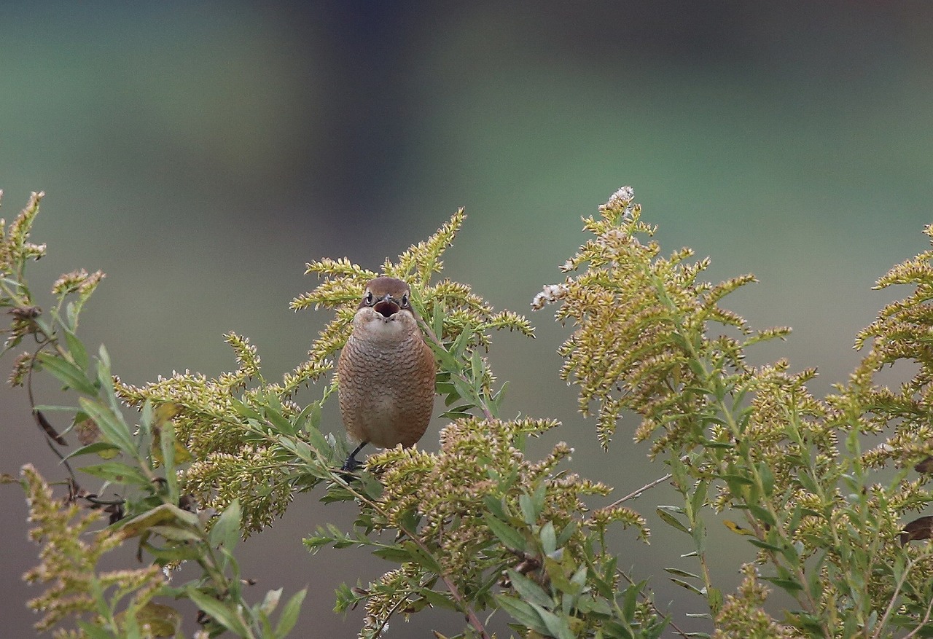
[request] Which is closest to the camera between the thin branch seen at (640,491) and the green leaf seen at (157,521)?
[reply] The green leaf.
